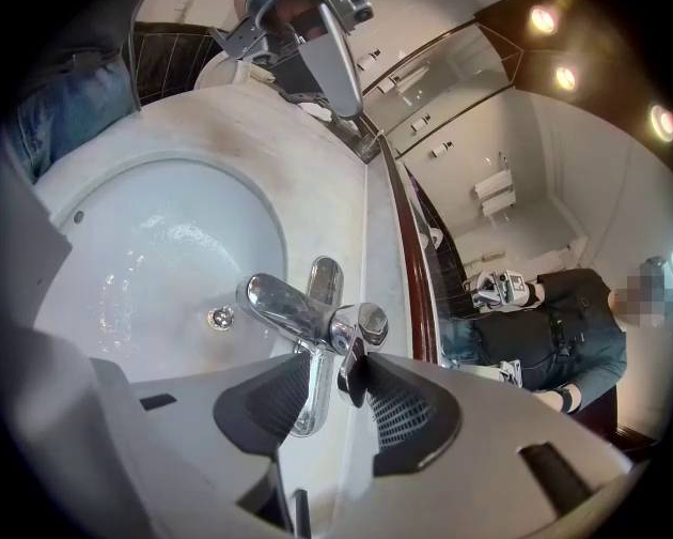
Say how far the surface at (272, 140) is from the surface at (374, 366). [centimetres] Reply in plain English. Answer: distance from the surface at (272, 140) to the surface at (374, 366) is roughly 47.8 cm
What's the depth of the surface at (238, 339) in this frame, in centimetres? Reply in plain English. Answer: From the look of it, the surface at (238, 339) is 28.0 cm from the camera.
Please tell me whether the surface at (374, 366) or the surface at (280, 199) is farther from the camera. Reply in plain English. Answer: Comparing the surface at (280, 199) and the surface at (374, 366), the more distant object is the surface at (280, 199).
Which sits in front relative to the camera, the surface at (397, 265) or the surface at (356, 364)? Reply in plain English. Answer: Out of the surface at (397, 265) and the surface at (356, 364), closest to the camera is the surface at (356, 364).
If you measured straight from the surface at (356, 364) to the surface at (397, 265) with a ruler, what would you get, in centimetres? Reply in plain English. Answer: The distance from the surface at (356, 364) to the surface at (397, 265) is 22.5 cm.
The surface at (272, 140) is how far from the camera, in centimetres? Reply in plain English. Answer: From the lens, the surface at (272, 140) is about 32.1 cm away.
